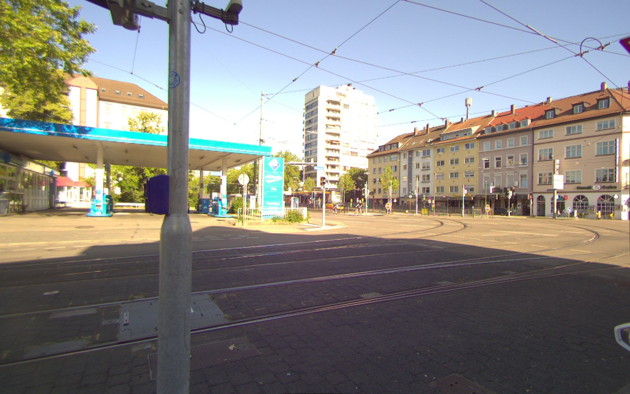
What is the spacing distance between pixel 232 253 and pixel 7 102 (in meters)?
52.9

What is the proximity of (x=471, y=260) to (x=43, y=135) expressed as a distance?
76.1ft

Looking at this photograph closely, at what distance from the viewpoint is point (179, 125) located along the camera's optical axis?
1.81 metres

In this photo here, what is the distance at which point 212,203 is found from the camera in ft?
88.0

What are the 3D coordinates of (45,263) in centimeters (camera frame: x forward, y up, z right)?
(648, -124, -546)

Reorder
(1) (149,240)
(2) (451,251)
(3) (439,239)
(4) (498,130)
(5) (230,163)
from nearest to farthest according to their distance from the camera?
(2) (451,251) < (1) (149,240) < (3) (439,239) < (5) (230,163) < (4) (498,130)

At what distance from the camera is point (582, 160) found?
48.7m

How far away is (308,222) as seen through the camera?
768 inches

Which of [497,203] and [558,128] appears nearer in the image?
[558,128]

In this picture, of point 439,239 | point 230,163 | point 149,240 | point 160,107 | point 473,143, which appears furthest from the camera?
point 473,143

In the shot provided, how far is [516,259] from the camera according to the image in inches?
307

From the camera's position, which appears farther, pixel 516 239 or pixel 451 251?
pixel 516 239

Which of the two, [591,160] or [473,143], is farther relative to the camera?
[473,143]

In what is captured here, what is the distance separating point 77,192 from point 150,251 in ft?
156

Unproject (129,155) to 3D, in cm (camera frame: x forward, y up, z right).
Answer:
(2742, 358, -1595)

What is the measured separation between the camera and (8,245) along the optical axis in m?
10.0

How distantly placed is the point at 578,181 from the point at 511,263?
54707 millimetres

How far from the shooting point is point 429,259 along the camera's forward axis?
25.0ft

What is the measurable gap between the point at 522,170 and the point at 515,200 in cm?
514

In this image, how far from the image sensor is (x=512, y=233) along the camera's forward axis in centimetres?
1418

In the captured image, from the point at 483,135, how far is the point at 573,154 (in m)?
15.4

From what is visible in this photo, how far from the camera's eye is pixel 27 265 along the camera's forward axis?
20.8ft

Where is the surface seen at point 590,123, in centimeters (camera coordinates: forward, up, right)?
(4788, 1071, 4043)
